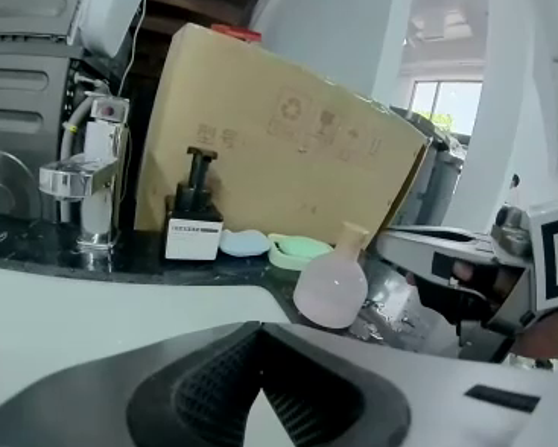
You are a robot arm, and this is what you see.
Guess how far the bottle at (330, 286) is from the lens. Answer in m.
0.238
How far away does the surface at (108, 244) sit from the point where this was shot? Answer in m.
0.236
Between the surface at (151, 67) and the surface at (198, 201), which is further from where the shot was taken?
surface at (151, 67)
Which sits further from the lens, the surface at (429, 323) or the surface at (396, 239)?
surface at (429, 323)
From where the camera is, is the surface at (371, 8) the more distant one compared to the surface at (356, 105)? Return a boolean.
True
